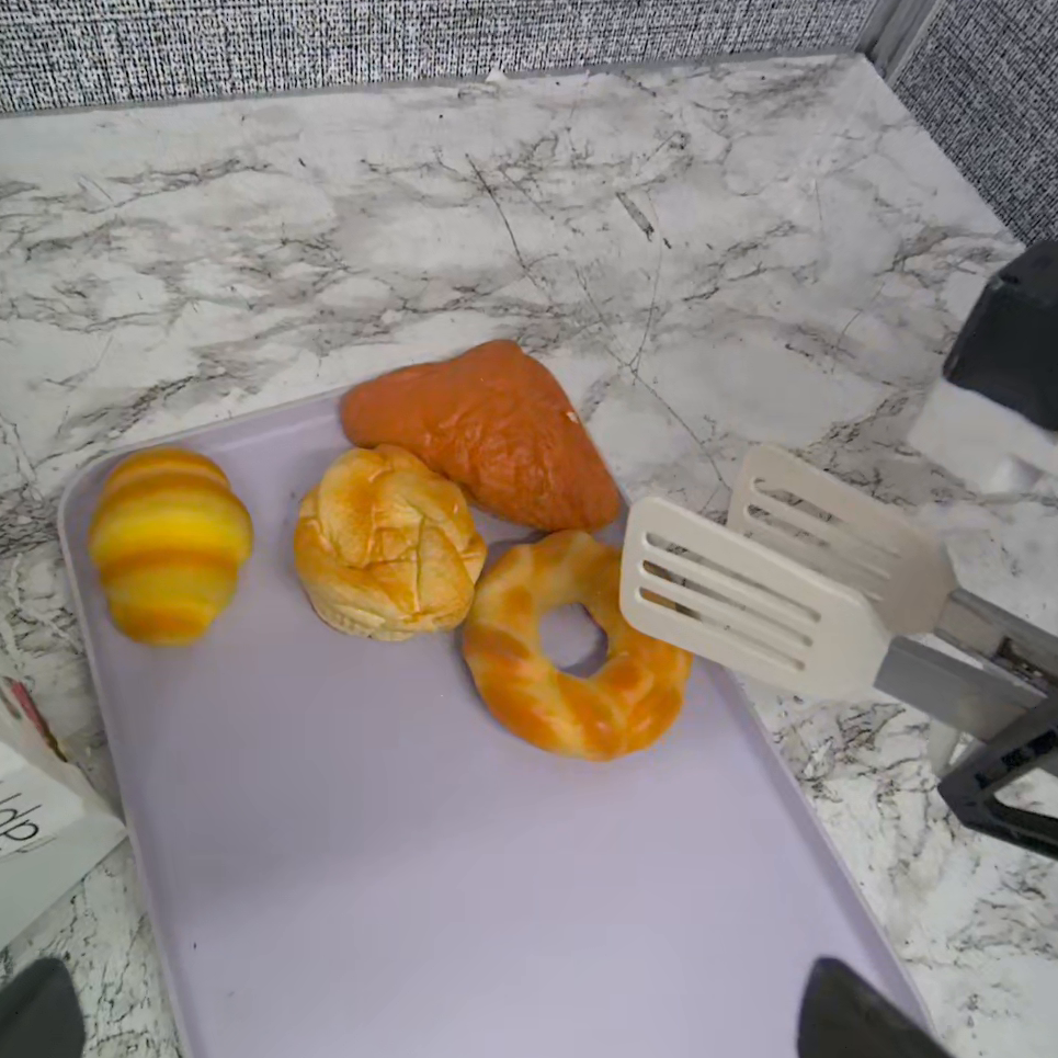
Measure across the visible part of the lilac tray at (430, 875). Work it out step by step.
Actual size ≈ 27.6 cm
Opposite edges: (148, 909), (776, 752)
Size in pixels = √((776 - 148)² + (909 - 752)²) = 647 px
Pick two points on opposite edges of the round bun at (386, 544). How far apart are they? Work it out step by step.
Actual size ≈ 8.4 cm
Opposite edges: (297, 523), (481, 567)
Size in pixels = √((481 - 297)² + (567 - 523)²) = 189 px
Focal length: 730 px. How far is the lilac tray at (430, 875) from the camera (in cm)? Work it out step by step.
Depth = focal length · actual size / size in pixels = 730 · 27.6 / 647 = 31.1 cm
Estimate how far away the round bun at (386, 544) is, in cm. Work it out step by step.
Depth = focal length · actual size / size in pixels = 730 · 8.4 / 189 = 32.4 cm
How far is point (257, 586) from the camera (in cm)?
34.7
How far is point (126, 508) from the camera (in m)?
0.305
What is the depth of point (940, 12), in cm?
62.3
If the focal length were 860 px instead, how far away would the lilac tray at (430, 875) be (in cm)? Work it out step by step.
Depth = focal length · actual size / size in pixels = 860 · 27.6 / 647 = 36.7 cm
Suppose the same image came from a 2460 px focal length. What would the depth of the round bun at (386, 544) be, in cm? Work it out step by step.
Depth = focal length · actual size / size in pixels = 2460 · 8.4 / 189 = 109.3 cm
